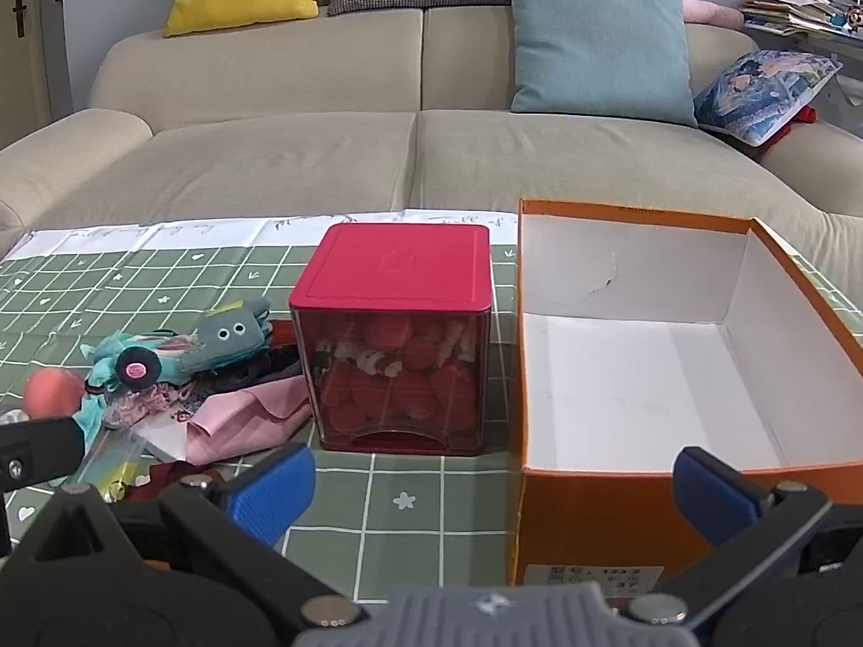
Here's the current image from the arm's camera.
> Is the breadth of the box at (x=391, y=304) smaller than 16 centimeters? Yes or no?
yes
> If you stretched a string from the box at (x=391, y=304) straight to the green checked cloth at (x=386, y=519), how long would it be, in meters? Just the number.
0.129
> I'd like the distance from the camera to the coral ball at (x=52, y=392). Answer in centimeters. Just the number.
31.9
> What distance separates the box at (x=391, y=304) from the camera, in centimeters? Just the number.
30.2
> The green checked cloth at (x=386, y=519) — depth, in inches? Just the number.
12.4
